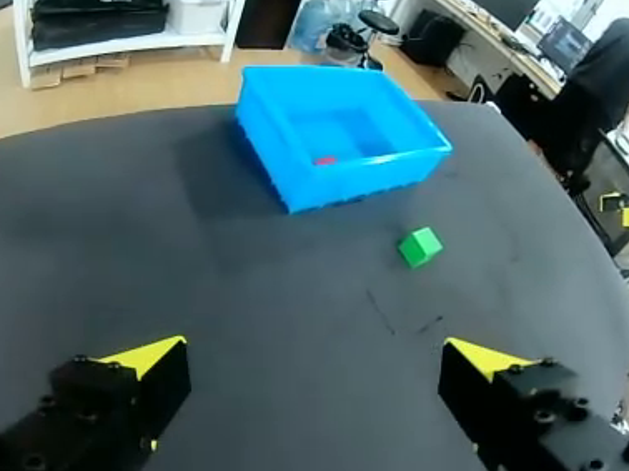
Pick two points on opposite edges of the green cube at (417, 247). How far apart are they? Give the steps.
Physical span ≈ 4.6 cm
Opposite edges: (403, 258), (437, 234)
Span in the image = √((437 − 403)² + (258 − 234)²) = 42 px
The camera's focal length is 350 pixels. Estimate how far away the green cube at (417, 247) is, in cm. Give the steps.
Distance from the camera = focal length × physical span ÷ span in the image = 350 × 4.6 ÷ 42 = 38.3 cm
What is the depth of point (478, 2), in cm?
208.9
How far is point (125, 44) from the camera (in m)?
1.361
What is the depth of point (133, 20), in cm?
133.0
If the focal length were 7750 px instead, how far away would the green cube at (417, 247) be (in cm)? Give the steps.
Distance from the camera = focal length × physical span ÷ span in the image = 7750 × 4.6 ÷ 42 = 848.8 cm
